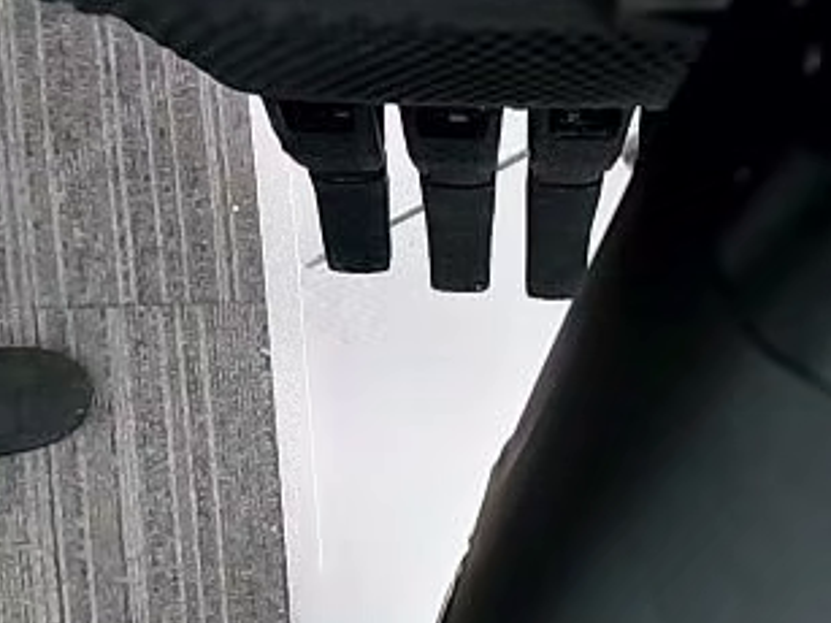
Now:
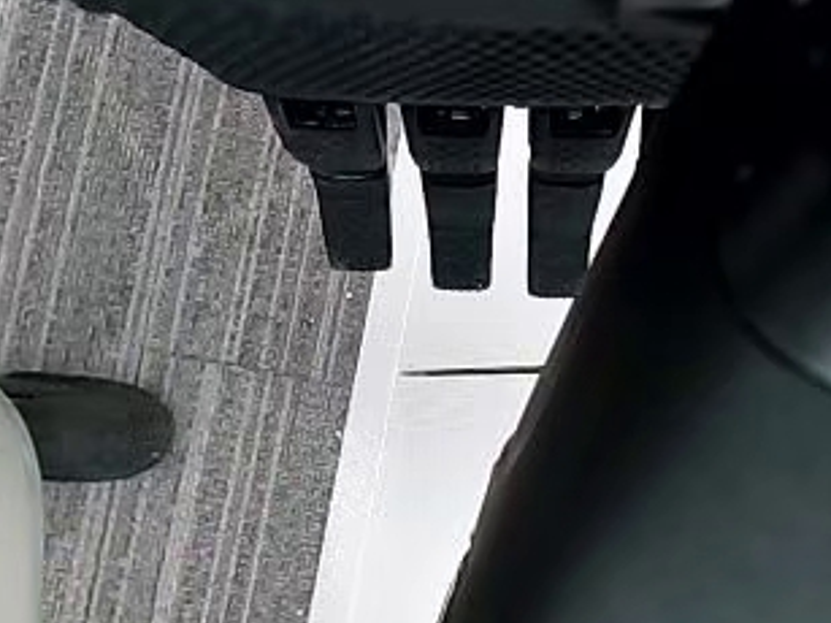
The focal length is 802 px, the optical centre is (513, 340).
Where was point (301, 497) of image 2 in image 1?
[243, 419]
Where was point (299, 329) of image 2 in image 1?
[193, 253]
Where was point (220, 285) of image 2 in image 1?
[96, 226]
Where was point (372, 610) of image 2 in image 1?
[333, 500]
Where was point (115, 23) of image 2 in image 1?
out of view
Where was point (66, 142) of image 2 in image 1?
out of view
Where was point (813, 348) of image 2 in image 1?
on the gripper
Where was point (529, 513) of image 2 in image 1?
on the gripper
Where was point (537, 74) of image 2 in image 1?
on the gripper
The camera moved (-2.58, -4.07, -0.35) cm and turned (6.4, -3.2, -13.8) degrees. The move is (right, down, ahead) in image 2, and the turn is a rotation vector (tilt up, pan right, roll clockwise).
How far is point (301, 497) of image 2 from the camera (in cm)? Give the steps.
Same point in image 1: (243, 419)
Lens distortion: small
With the camera's turn undone = (243, 419) rotated by (-6.4, 3.2, 13.8) degrees = (267, 446)
Shift in y = 446 − 497 = -51 px
Pixels from centre = 446 − 340 = 106 px
Depth = (focal length × move down − pixels from centre × move ahead) / shift = (802 × (-4.07) − 106 × (-0.35)) / (-51) = (-3264.14 − (-37.1)) / (-51) = -3227.04 / (-51) = 63.3 cm
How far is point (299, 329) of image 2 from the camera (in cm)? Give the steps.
Same point in image 1: (193, 253)
Lens distortion: small
With the camera's turn undone = (193, 253) rotated by (-6.4, 3.2, 13.8) degrees = (265, 277)
Shift in y = 277 − 329 = -52 px
Pixels from centre = 277 − 340 = -63 px
Depth = (focal length × move down − pixels from centre × move ahead) / shift = (802 × (-4.07) − (-63) × (-0.35)) / (-52) = (-3264.14 − 22.05) / (-52) = -3286.19 / (-52) = 63.2 cm
